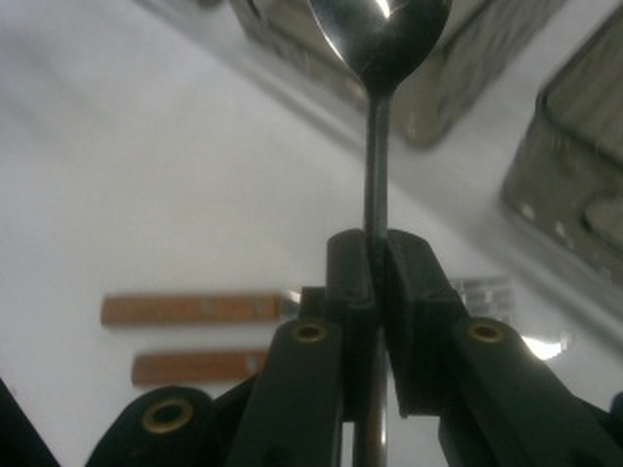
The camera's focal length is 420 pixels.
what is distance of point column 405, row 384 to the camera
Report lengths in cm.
7.2 centimeters
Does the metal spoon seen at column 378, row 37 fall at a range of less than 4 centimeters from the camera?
no
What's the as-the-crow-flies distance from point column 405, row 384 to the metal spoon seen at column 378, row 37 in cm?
6.5 centimeters
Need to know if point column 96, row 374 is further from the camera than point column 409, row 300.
yes
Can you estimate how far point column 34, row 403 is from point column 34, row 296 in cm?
5.8 centimeters
